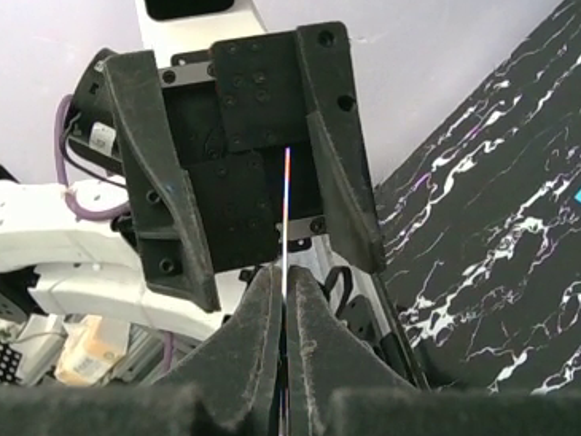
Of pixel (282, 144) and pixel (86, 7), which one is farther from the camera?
pixel (86, 7)
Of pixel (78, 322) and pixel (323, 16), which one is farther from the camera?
pixel (78, 322)
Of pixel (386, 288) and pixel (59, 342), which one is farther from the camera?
pixel (59, 342)
